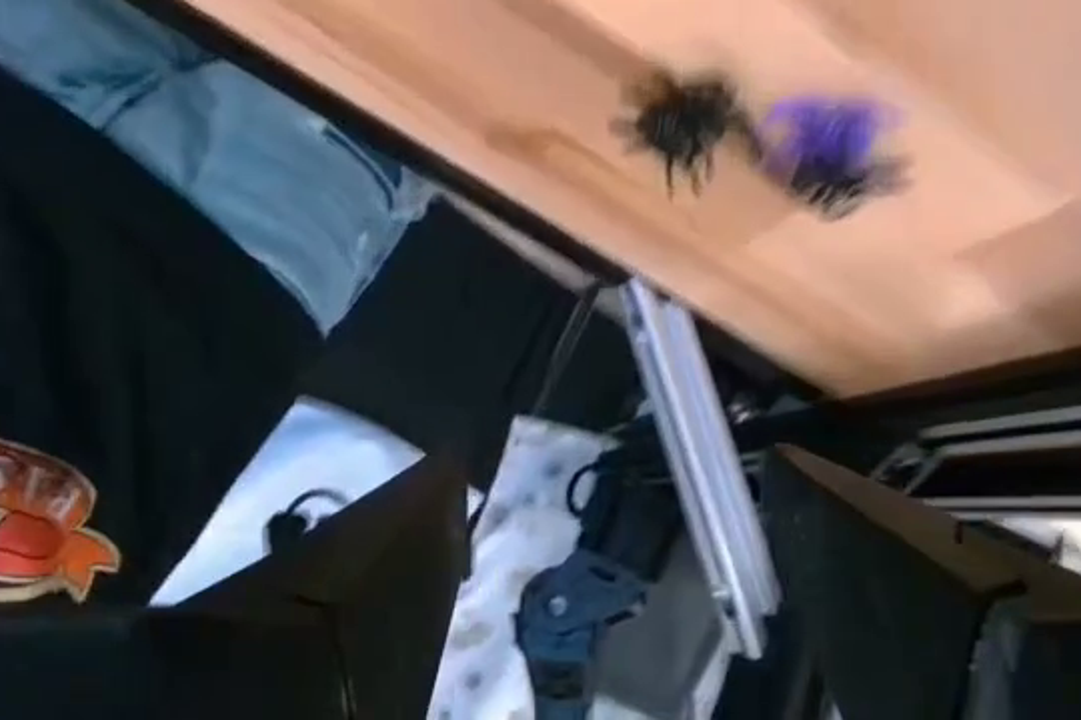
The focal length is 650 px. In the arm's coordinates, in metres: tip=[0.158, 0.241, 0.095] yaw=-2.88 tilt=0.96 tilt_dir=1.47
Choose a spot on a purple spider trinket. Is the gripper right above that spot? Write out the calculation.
Purple spider trinket: at (819, 131)
Spot straight below the gripper: (821, 57)
Error right in the image ≈ 0.007 m
Error up in the image ≈ -0.020 m
Image right, in the arm's axes = (cos(yaw), sin(yaw)) = (cos(-2.88), sin(-2.88)) = (-0.966, -0.259)
Image up, in the arm's axes = (-sin(yaw), cos(yaw)) = (0.259, -0.966)
Move = error right * image right + error up * image up = 0.007 * (-0.966, -0.259) + (-0.020) * (0.259, -0.966) = (-0.012, 0.018) m
Goal = tip + move = (0.158, 0.241) + (-0.012, 0.018) = (0.146, 0.259) m
Distance to move = sqrt((-0.012)^2 + 0.018^2) = 0.022 m
Lined up (within 0.02 m)? 0.022 >= 0.02, so no
